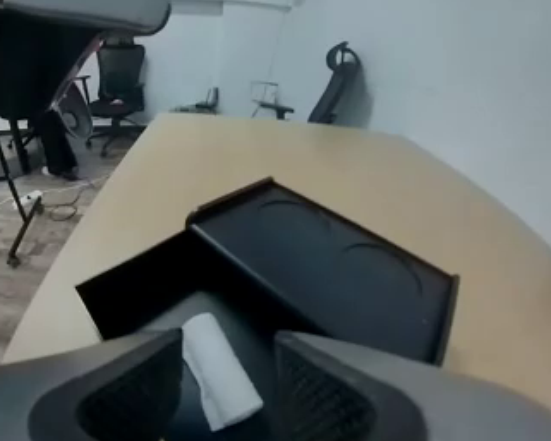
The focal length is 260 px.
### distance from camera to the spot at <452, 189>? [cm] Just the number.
67.1

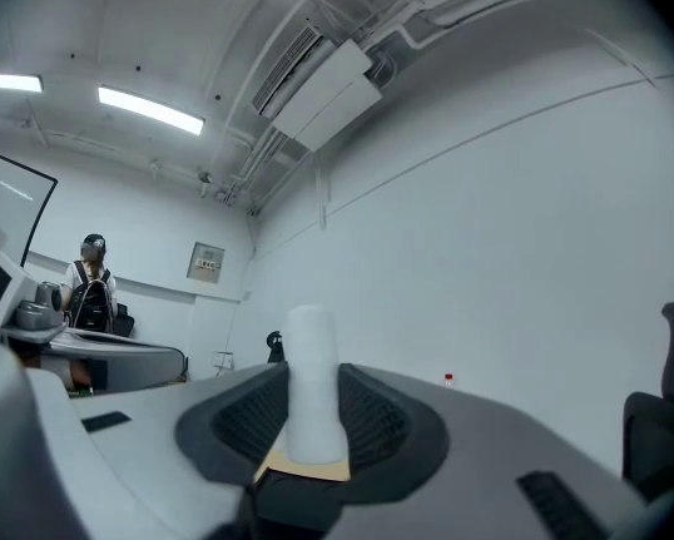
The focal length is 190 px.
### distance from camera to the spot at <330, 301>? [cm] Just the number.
142.6

